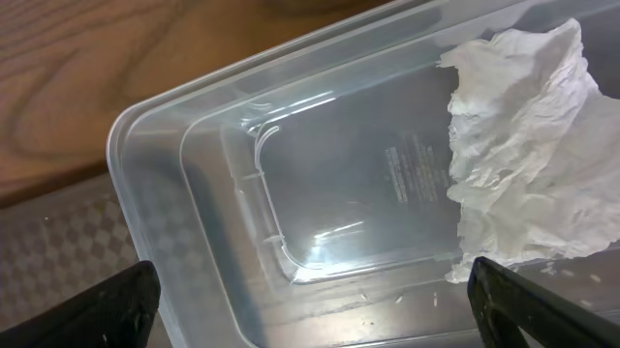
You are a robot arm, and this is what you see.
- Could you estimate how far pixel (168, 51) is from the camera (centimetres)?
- 21.9 cm.
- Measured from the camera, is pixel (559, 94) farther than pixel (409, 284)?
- No.
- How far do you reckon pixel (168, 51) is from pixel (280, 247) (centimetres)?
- 15.9 cm.
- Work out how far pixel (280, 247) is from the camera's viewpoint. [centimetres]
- 22.2 cm.
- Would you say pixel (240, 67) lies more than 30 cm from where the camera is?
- No.
